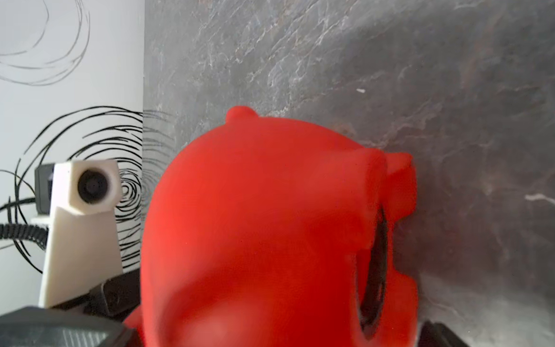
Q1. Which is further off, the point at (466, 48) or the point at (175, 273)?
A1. Probably the point at (466, 48).

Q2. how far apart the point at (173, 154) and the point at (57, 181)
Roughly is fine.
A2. I'd say 23 centimetres.

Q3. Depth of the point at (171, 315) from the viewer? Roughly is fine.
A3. I'd estimate 9 centimetres.

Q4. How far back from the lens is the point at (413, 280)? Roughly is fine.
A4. About 14 centimetres.

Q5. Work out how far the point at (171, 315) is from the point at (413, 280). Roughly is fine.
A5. About 10 centimetres, straight-line.

